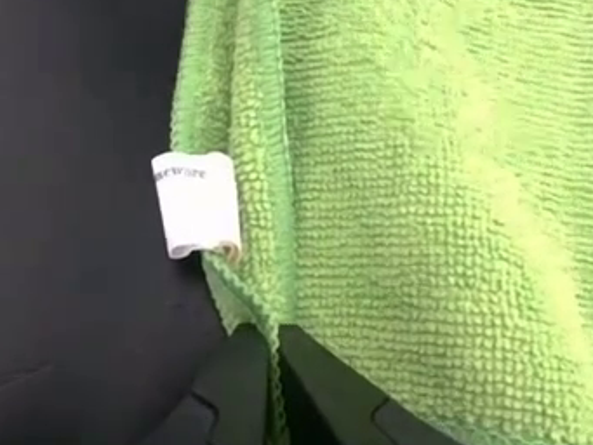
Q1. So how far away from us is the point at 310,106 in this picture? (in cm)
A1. 12.5

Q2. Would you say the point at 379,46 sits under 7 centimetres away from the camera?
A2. No

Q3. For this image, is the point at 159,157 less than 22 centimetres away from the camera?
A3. Yes

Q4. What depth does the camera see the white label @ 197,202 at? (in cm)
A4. 11.3

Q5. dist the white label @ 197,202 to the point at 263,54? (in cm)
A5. 3.7

